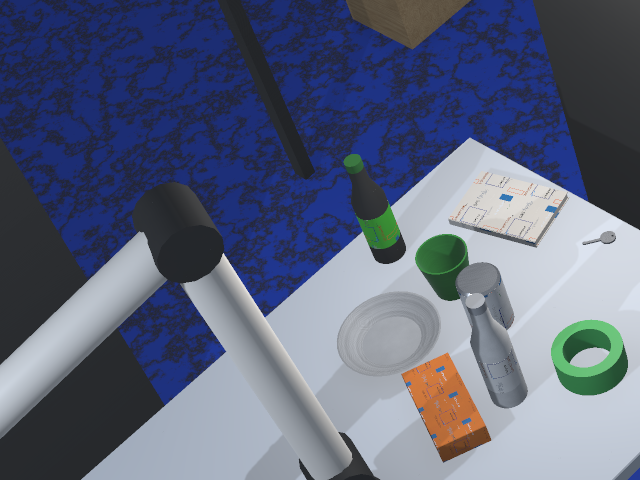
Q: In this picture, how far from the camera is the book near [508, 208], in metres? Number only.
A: 2.92
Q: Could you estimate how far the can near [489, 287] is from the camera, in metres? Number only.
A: 2.68
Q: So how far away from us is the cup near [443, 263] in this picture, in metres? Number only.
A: 2.86
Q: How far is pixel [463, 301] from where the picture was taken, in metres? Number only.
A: 2.71
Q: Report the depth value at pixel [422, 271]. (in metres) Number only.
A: 2.78
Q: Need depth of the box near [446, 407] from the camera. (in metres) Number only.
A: 2.63
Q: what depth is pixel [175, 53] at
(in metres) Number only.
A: 4.83
